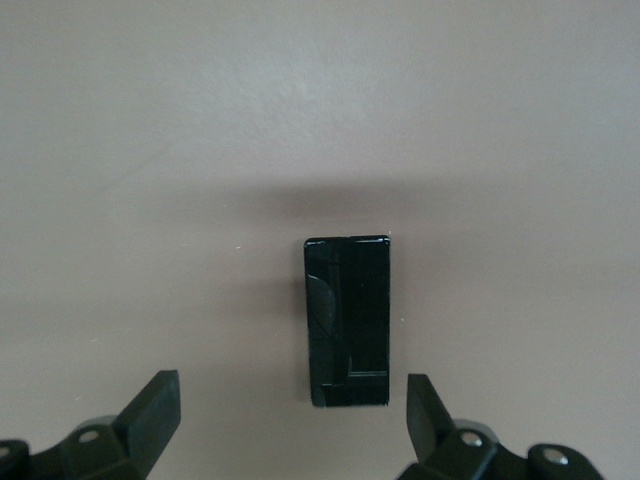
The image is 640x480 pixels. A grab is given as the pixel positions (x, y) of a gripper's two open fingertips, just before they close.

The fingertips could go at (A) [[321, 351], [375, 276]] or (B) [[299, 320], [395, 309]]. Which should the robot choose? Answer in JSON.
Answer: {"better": "B", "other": "too_narrow"}

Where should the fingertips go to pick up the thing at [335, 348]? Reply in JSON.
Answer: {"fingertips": [[296, 325], [398, 321]]}

